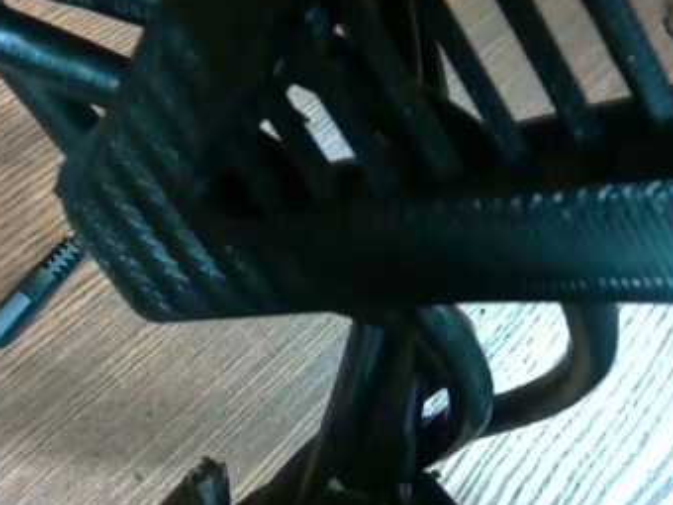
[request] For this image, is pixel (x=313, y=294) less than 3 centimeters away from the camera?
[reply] nope
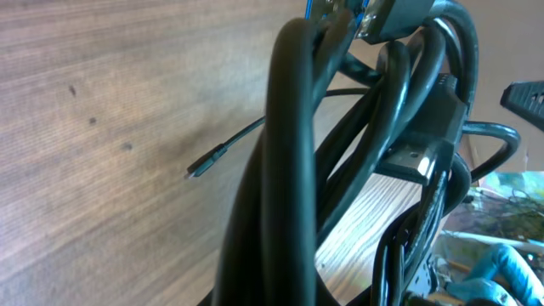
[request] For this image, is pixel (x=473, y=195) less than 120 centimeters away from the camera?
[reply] nope
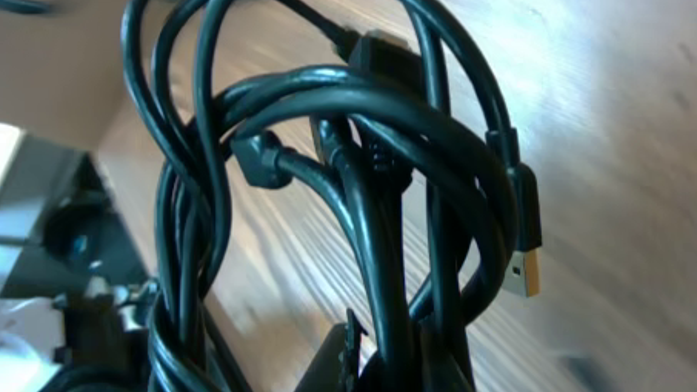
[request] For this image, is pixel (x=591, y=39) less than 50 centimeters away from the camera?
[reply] yep
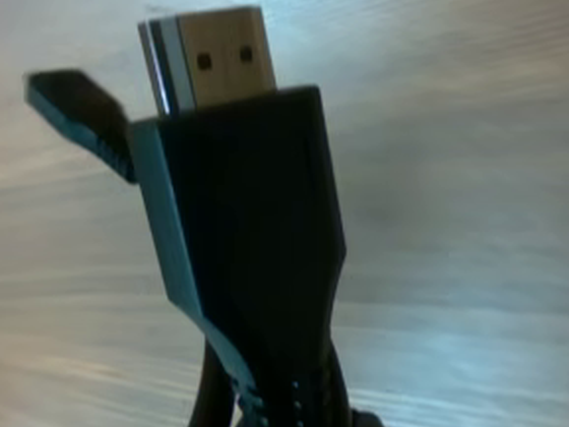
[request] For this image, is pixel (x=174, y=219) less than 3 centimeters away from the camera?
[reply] nope
